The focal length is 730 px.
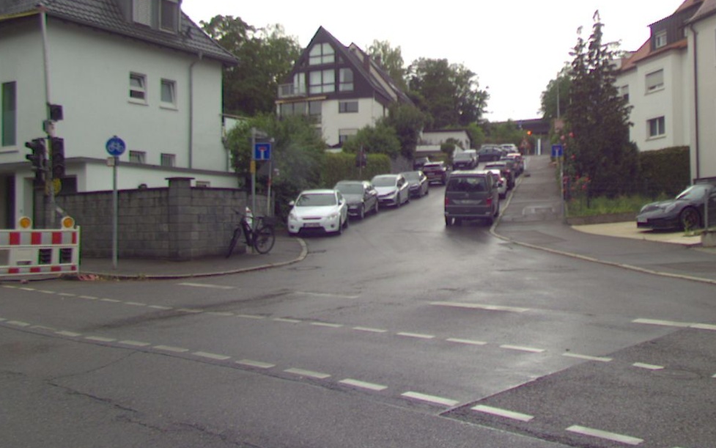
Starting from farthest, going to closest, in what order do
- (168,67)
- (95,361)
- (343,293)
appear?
(168,67), (95,361), (343,293)

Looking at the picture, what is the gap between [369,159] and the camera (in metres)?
42.4

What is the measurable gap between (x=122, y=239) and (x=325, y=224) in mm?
7196

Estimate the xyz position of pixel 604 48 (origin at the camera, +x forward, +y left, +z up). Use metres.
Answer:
(31.55, -11.05, 7.62)

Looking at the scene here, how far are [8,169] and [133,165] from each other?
466 centimetres

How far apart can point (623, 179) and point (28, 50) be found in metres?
22.9

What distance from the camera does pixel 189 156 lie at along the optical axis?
99.3 ft

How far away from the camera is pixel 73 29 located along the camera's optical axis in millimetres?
26105

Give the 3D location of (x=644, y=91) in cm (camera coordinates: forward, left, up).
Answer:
(4463, -1819, 818)

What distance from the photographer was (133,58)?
2810 cm

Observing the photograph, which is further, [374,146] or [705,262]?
[374,146]

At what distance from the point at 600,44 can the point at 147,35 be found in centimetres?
1886

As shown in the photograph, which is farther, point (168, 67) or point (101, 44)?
point (168, 67)

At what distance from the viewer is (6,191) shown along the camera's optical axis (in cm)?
2693

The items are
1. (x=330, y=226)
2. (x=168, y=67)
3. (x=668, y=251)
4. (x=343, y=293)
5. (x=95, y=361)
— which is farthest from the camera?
(x=168, y=67)

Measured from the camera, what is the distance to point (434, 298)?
11141 millimetres

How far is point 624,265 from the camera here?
47.1 ft

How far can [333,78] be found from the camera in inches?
2745

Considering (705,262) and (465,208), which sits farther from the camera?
(465,208)

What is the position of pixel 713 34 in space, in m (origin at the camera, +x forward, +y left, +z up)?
(30.11, -15.42, 7.97)

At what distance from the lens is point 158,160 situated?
29091mm

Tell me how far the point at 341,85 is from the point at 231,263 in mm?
52904

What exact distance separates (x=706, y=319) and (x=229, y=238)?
1293cm
